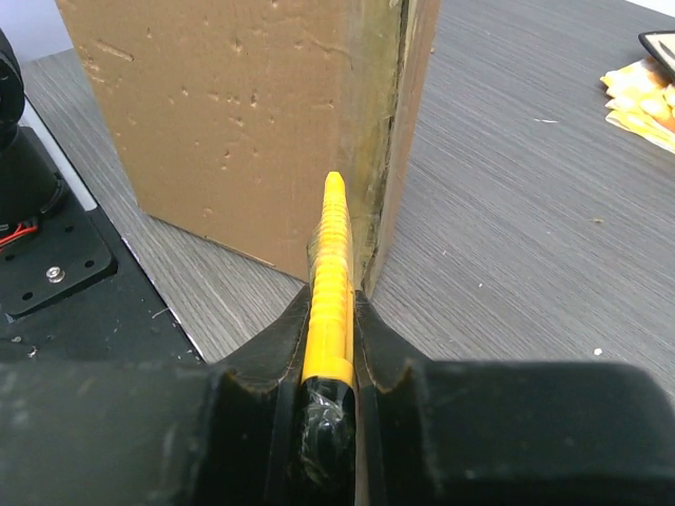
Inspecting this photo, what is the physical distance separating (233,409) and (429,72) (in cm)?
46.9

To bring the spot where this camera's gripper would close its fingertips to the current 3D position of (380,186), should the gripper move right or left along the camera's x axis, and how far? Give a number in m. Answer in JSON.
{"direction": "right", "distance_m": 0.023}

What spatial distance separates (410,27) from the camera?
0.513ft

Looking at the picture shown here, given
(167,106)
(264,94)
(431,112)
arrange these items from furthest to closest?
(431,112) > (167,106) > (264,94)

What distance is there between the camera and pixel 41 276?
274 millimetres

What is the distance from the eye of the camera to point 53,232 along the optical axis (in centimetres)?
29.7

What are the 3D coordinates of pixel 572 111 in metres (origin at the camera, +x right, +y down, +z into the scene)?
(0.231, -0.141, 0.406)

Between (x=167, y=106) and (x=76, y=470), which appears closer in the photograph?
(x=76, y=470)

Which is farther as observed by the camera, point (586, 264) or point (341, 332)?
point (586, 264)

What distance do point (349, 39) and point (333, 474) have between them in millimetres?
146

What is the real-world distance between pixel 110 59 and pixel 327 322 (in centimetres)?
20.4

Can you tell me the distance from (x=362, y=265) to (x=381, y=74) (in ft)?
0.36

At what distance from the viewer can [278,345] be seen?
94mm

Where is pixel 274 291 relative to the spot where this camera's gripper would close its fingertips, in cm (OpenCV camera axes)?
(-4.1, 0.8, 12.9)

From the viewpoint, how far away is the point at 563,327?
26.4 centimetres

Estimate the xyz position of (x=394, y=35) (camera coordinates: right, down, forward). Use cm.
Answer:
(2.1, -8.1, 15.2)

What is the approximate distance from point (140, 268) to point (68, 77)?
28.5 centimetres

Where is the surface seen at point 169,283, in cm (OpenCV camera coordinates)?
(-11.6, 2.1, 28.1)

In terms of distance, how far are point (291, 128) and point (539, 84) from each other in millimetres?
357

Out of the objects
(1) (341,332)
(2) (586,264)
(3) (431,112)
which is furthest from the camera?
(3) (431,112)

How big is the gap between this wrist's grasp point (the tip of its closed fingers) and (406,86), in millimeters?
102

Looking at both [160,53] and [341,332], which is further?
[160,53]

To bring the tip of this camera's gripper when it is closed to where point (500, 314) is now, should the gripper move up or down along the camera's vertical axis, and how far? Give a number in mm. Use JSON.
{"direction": "down", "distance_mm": 23}

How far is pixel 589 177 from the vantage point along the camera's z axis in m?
0.35

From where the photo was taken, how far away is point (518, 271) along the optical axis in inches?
11.42

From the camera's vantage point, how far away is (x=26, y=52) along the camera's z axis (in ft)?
1.64

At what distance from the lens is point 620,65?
46.0 centimetres
